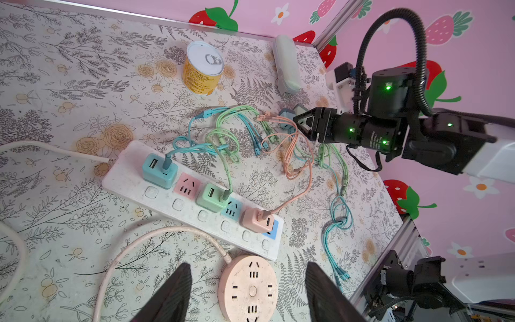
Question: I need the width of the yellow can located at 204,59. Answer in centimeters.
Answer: About 7.3 cm.

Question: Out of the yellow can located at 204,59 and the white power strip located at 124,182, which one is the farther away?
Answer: The yellow can lies farther out.

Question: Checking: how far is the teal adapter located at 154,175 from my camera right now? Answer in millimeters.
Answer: Somewhere near 234 mm.

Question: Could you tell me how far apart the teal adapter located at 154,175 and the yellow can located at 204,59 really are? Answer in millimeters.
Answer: Approximately 242 mm.

